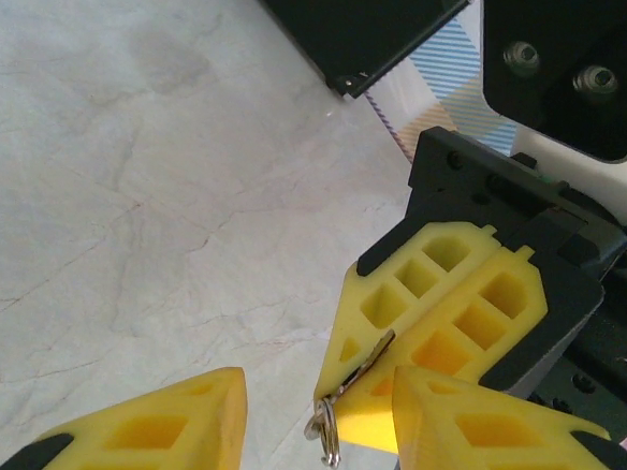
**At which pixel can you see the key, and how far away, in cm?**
(370, 361), 9.9 cm

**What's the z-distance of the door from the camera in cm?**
Door not found.

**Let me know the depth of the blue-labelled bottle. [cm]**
No blue-labelled bottle in view.

